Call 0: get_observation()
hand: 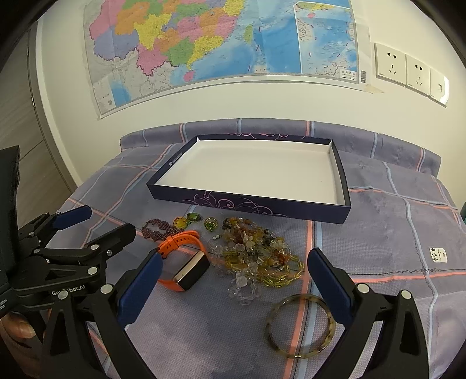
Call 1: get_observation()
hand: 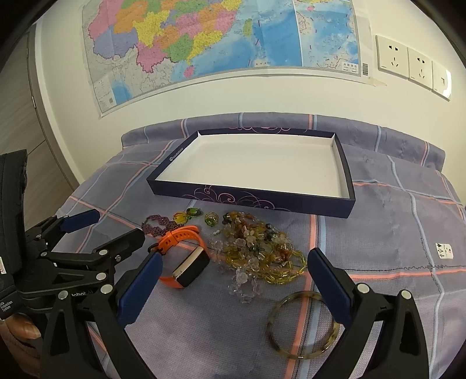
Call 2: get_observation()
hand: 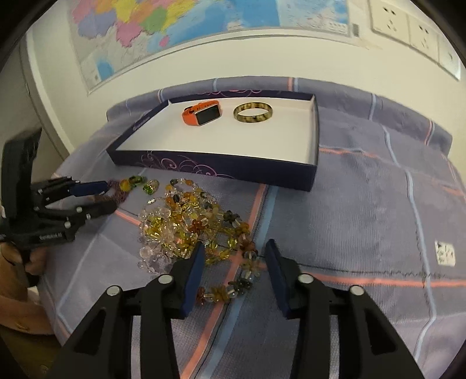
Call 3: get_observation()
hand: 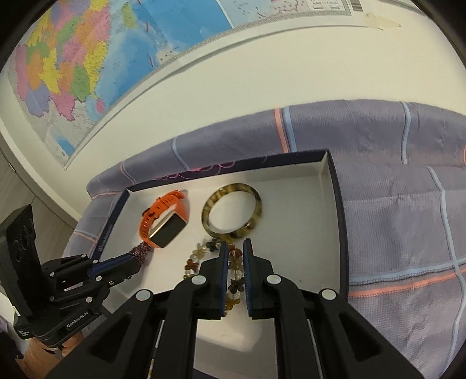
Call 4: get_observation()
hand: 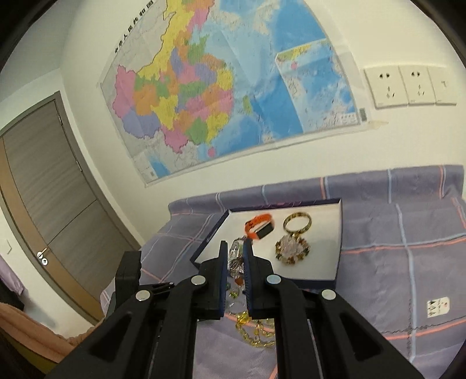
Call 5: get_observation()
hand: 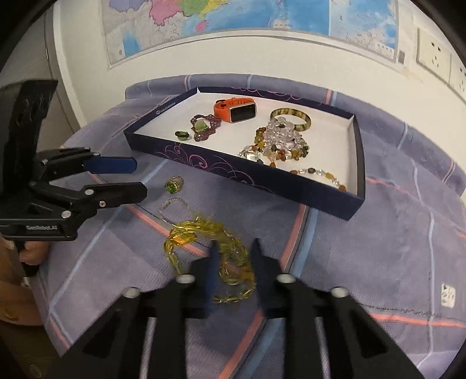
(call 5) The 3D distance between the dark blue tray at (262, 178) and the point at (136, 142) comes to 0.178 m.
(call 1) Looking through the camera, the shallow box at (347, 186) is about 0.197 m away.
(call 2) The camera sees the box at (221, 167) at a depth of 0.168 m.
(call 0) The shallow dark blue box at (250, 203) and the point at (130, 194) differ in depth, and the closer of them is the shallow dark blue box at (250, 203).
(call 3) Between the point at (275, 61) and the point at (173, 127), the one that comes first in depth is the point at (275, 61).
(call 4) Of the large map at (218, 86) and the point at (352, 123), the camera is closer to the point at (352, 123).
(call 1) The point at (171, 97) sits 0.427 m from the camera.
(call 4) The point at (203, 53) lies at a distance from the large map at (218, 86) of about 0.110 m.
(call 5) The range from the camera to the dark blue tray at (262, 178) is 0.149 m.
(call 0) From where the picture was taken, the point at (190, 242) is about 0.202 m away.
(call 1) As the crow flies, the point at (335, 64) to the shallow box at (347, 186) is 0.281 m.
